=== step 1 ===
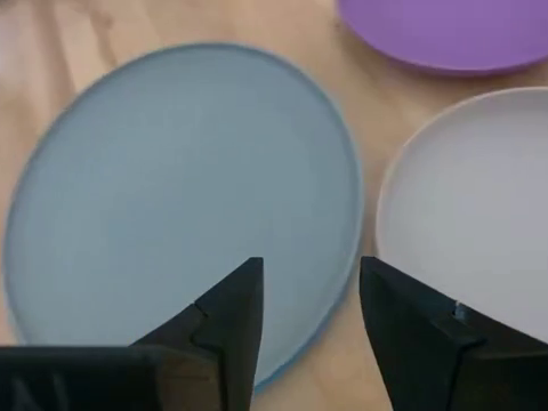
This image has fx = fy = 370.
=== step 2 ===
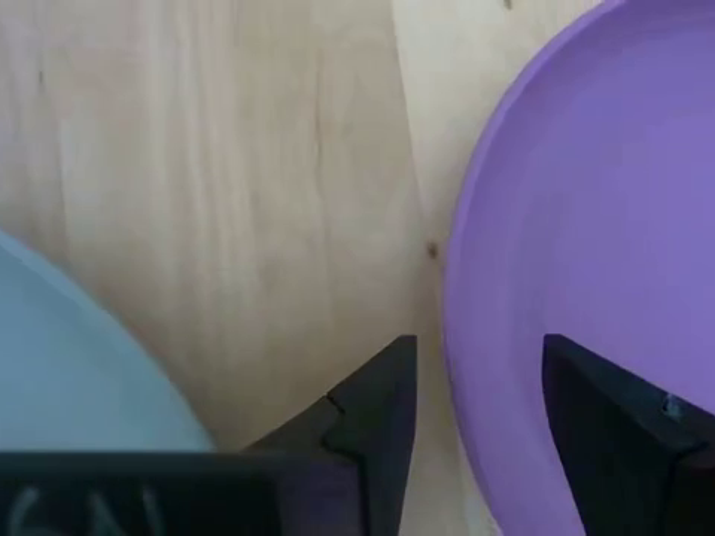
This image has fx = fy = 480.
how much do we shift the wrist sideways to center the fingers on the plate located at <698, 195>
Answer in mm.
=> Close to 67 millimeters to the right.
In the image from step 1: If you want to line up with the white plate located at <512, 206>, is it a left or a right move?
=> Right.
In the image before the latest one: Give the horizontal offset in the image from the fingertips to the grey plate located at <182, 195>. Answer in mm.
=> Approximately 79 millimeters to the left.
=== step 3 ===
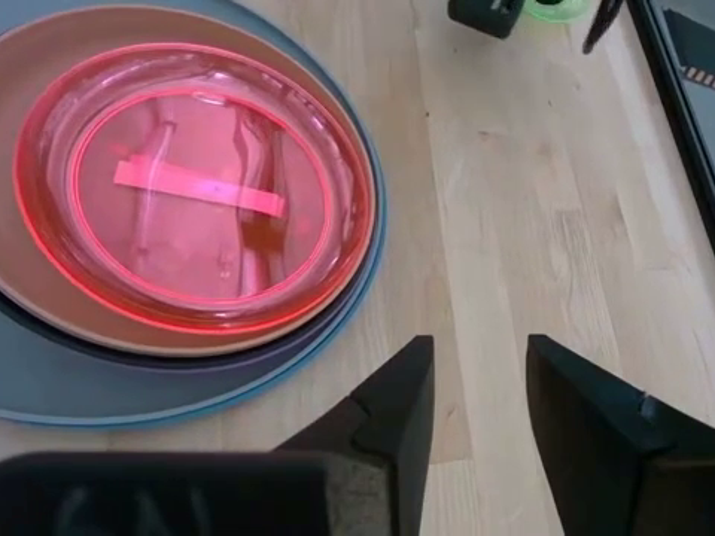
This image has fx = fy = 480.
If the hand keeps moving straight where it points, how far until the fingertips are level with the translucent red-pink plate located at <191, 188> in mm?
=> About 146 millimeters, forward only.
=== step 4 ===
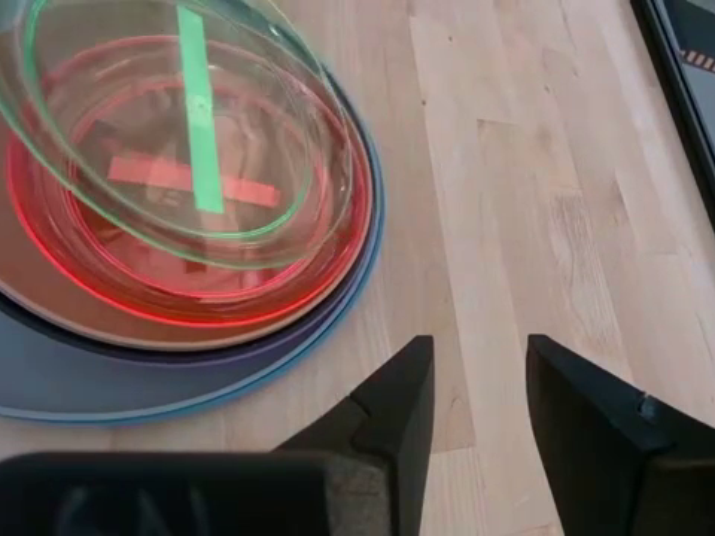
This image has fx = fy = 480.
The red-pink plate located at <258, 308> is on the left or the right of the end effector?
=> Left!
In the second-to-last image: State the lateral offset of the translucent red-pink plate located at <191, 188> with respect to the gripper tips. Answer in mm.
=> For the translucent red-pink plate located at <191, 188>: 132 millimeters to the left.
